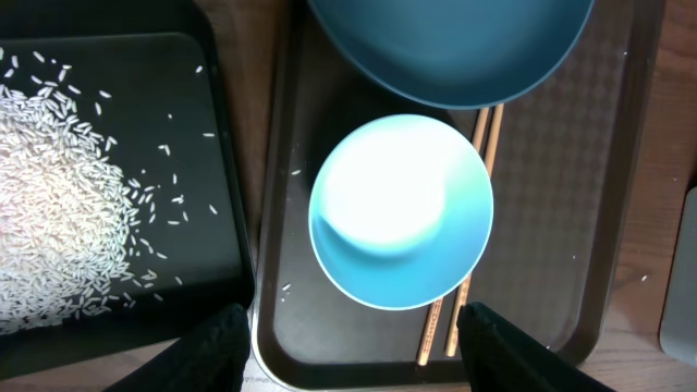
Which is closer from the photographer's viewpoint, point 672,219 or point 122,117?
point 122,117

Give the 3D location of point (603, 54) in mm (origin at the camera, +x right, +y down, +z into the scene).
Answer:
(211, -119, 293)

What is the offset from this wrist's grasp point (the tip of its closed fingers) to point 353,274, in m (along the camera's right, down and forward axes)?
(0.002, 0.018, 0.140)

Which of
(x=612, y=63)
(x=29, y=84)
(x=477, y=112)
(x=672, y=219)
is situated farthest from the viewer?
(x=672, y=219)

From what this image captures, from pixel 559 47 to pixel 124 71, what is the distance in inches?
10.74

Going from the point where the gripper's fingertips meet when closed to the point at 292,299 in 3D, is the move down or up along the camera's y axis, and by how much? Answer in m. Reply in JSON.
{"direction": "down", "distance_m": 0.040}

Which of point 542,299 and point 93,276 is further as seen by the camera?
point 542,299

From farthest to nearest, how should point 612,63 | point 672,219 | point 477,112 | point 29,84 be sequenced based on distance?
1. point 672,219
2. point 612,63
3. point 477,112
4. point 29,84

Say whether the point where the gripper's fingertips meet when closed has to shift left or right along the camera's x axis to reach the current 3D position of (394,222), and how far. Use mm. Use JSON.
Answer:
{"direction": "right", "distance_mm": 33}

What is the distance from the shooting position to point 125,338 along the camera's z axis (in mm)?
220

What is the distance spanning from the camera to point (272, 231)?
241mm

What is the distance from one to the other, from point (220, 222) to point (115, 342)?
0.097 metres

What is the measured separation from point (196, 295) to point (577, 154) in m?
0.319

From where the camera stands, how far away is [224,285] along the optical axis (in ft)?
0.778

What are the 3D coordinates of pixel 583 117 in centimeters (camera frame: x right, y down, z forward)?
(19.5, -6.7, 29.5)

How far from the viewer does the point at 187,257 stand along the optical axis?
0.753 feet

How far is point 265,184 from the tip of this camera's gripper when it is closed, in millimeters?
158

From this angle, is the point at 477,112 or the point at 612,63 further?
the point at 612,63

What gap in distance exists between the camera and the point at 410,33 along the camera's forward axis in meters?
0.248

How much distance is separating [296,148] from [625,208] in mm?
290

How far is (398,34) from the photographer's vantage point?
245 mm

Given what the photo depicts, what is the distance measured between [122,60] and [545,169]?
1.028 ft

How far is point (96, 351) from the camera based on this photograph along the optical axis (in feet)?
0.713

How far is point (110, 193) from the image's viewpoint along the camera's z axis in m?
0.213

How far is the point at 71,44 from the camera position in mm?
200

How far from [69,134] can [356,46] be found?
0.592 ft

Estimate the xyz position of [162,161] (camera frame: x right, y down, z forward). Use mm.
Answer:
(-117, -22, 219)
